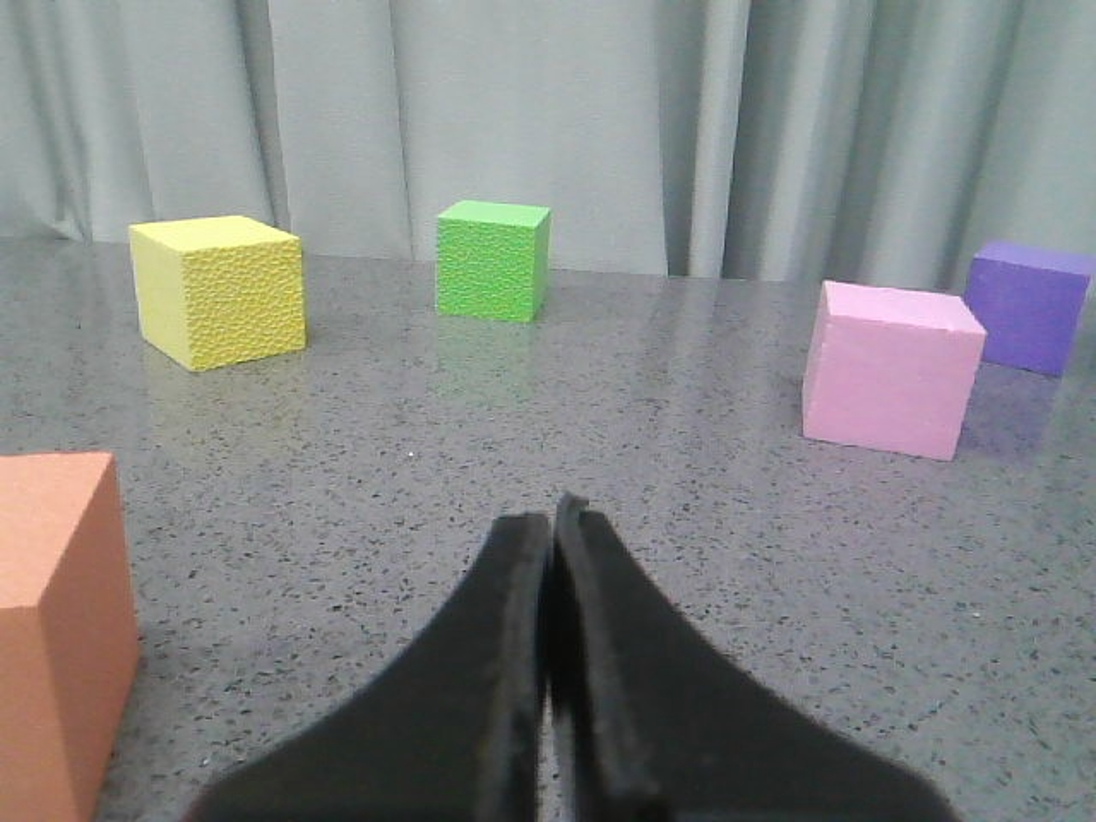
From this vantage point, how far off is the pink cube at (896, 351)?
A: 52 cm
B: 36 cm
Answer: B
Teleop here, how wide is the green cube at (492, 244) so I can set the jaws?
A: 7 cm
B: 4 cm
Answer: A
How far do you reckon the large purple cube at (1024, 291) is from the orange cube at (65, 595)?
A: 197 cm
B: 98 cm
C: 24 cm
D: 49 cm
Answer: D
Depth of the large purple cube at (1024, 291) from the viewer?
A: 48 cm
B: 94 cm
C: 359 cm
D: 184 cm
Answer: A
